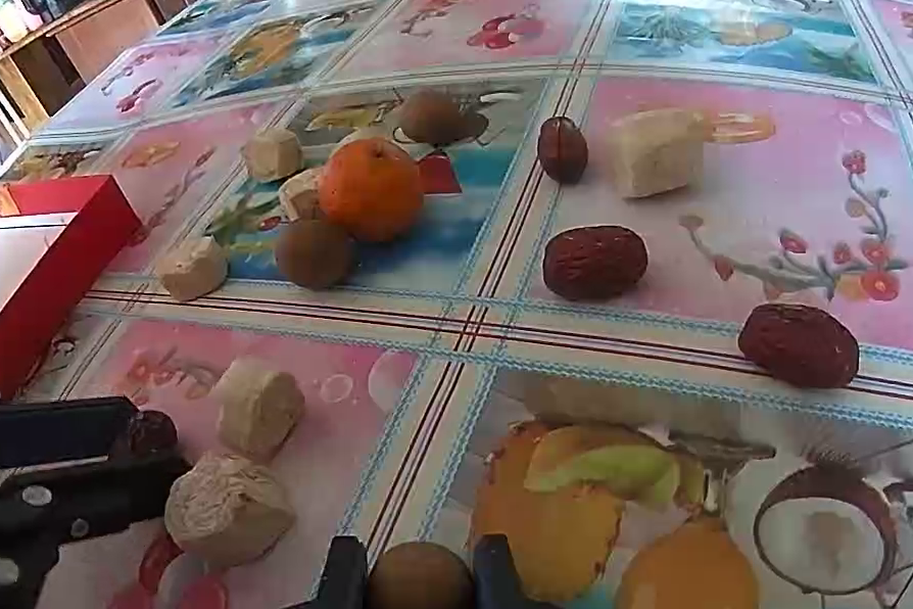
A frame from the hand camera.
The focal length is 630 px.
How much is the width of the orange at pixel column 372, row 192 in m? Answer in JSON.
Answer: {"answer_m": 0.033}
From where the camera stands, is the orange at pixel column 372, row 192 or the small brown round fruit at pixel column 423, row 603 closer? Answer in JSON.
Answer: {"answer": "small brown round fruit"}
